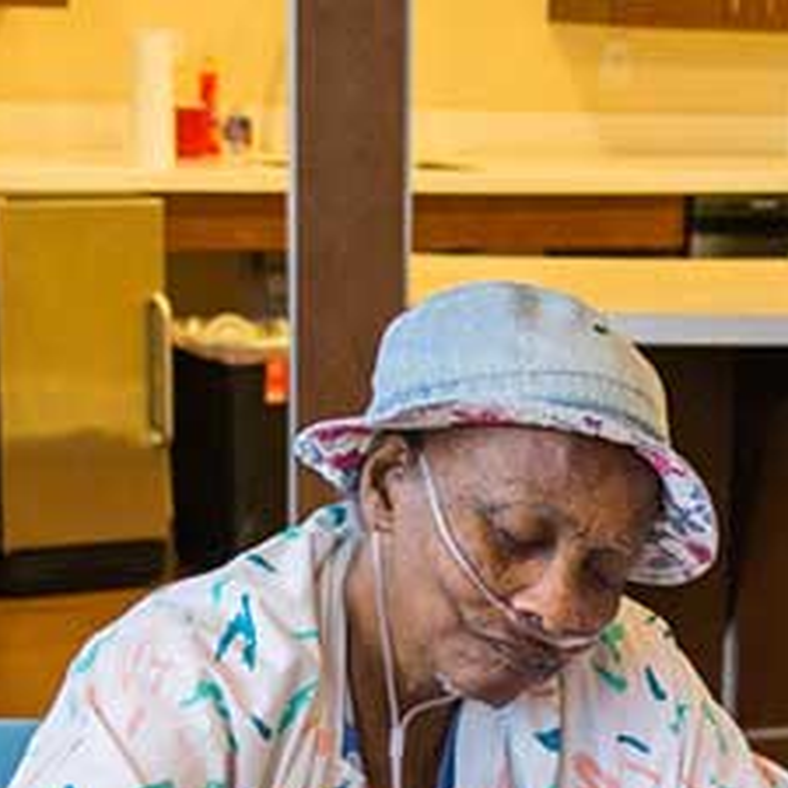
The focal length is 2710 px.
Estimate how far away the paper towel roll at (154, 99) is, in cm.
689.1
